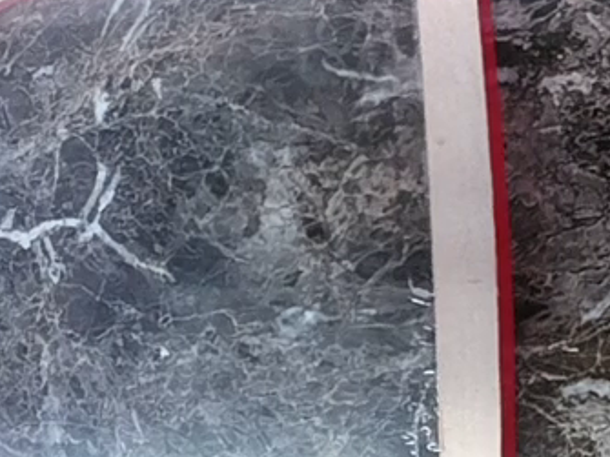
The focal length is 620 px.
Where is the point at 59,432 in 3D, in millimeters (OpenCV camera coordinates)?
(-105, 86, 242)

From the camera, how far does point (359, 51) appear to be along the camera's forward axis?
0.185 metres

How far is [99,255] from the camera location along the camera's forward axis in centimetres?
23.3

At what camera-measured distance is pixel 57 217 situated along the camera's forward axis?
24.7 cm

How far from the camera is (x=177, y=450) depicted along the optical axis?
0.210m

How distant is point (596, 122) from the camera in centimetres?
15.0

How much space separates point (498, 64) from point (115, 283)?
155 mm

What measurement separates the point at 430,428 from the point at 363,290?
0.044 meters

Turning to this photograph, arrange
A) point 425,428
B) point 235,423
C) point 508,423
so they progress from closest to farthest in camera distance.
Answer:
point 508,423 < point 425,428 < point 235,423

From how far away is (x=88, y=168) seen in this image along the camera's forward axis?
239 millimetres

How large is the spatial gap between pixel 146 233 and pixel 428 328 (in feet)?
0.355

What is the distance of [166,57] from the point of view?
223 millimetres

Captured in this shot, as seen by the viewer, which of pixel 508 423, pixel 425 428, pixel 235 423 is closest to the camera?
pixel 508 423

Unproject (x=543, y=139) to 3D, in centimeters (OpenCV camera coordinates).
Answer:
(6.4, -2.4, 15.7)

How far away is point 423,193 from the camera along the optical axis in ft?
0.566

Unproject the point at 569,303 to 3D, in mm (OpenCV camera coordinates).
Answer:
(68, 20, 152)

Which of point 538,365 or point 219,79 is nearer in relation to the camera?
point 538,365

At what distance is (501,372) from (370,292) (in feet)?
0.160

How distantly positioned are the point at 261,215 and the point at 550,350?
3.82 inches

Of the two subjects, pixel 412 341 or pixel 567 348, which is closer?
pixel 567 348

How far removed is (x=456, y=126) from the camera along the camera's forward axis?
154mm

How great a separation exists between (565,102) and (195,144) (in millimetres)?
122
